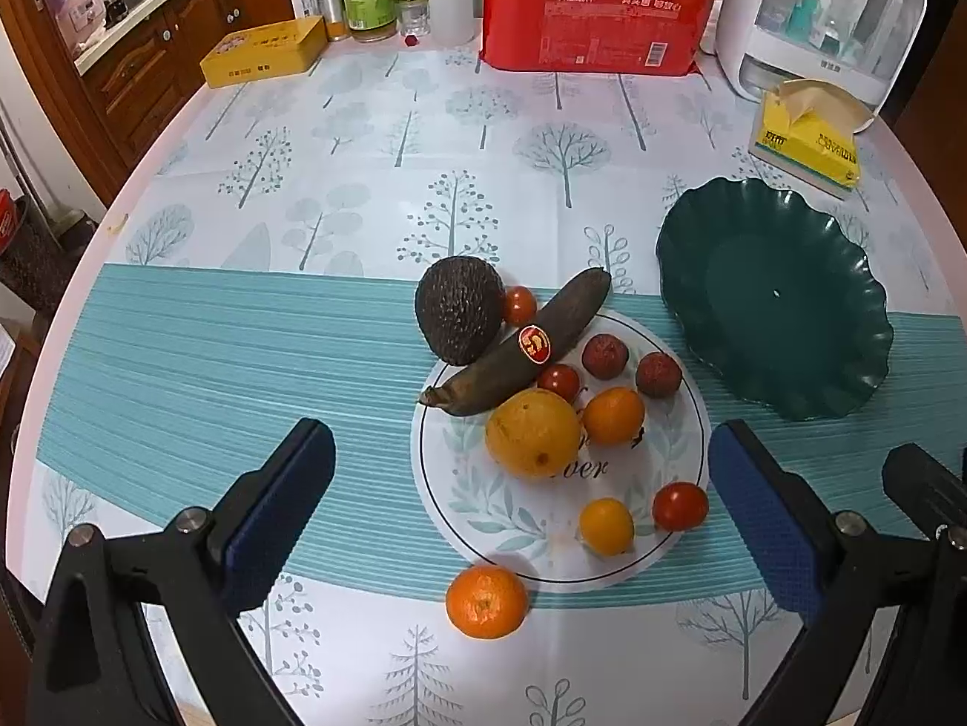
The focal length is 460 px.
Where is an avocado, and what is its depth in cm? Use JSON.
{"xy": [459, 293], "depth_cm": 28.0}
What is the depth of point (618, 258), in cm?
36.7
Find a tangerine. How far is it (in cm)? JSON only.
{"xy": [483, 598], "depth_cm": 20.1}
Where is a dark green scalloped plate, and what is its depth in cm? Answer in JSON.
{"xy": [772, 297], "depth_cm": 34.6}
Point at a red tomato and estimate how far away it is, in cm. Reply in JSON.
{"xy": [681, 505], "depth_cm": 24.0}
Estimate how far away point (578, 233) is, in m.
0.380
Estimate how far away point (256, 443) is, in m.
0.270
